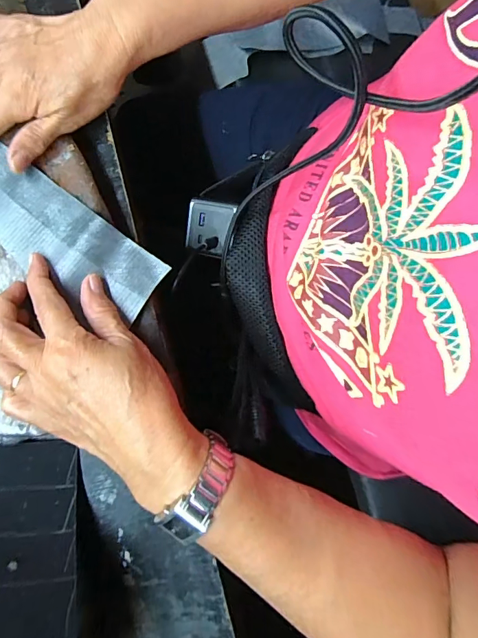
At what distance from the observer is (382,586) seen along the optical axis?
0.266 metres

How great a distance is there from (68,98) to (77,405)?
0.206 meters

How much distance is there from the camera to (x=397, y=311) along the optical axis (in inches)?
8.30

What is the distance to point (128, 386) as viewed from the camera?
247 millimetres

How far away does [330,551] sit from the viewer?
268mm

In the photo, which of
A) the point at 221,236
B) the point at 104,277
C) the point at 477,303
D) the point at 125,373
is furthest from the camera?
the point at 221,236

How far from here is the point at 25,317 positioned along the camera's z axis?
0.913 ft

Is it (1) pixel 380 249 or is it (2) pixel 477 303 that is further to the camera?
(1) pixel 380 249

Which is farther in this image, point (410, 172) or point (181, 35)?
point (181, 35)

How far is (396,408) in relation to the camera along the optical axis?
221 mm

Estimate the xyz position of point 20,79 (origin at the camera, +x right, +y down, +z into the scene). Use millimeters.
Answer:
(-154, -169, 252)

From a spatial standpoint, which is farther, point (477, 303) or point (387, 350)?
point (387, 350)

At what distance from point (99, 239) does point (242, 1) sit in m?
0.196

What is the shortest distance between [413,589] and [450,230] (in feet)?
0.652

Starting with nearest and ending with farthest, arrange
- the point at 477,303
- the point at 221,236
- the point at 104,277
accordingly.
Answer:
the point at 477,303, the point at 104,277, the point at 221,236

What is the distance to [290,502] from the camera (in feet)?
0.901

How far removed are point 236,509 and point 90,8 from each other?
0.333 m

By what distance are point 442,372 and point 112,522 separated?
0.243 meters

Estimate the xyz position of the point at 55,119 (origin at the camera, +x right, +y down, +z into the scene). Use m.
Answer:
(-0.134, -0.145, 0.268)

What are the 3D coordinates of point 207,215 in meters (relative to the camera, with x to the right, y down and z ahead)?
(-0.031, -0.095, 0.367)

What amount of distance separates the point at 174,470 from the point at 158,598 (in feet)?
0.417

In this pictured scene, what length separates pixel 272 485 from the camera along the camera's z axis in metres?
0.277

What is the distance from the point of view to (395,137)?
0.207 m
